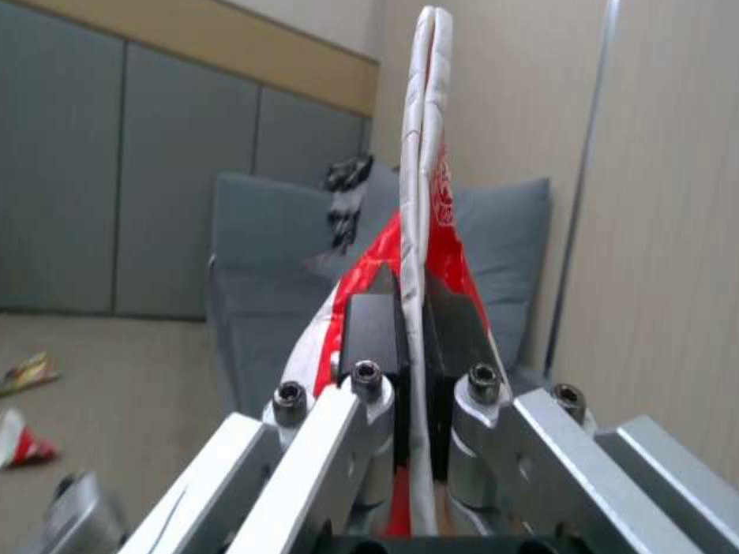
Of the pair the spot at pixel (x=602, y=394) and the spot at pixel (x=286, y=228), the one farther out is the spot at pixel (x=286, y=228).
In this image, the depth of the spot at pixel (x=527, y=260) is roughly 1007 millimeters.
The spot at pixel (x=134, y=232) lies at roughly 1642 millimeters from the camera.
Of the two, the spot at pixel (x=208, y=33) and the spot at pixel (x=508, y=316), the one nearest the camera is the spot at pixel (x=508, y=316).
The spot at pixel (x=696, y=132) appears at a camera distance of 733 millimeters.
